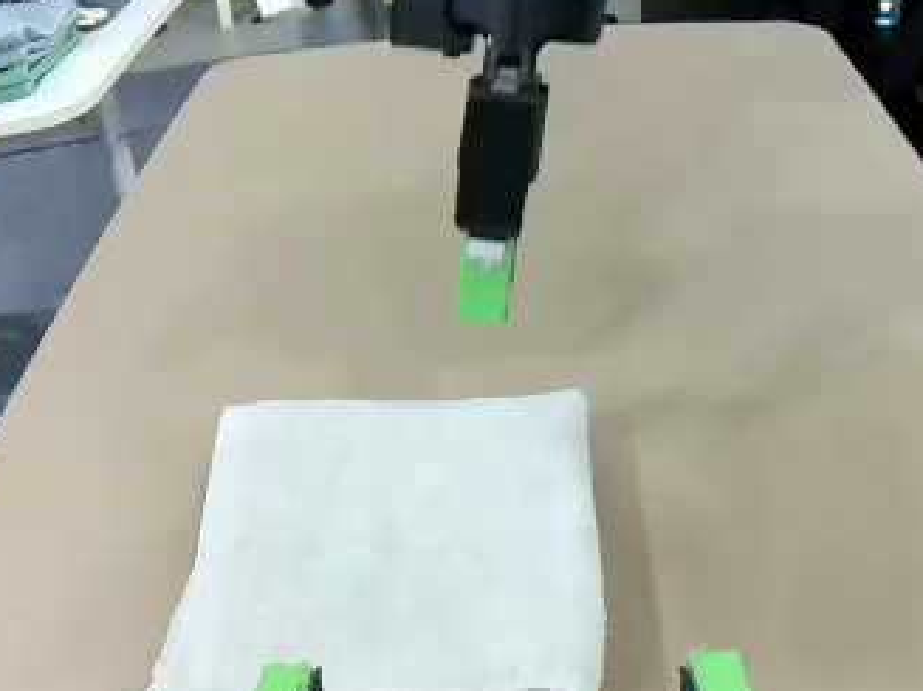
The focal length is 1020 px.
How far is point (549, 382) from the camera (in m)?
0.533
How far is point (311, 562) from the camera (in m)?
0.448
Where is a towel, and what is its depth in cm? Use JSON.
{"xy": [402, 545], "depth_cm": 45.1}
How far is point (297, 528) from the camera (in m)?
0.462
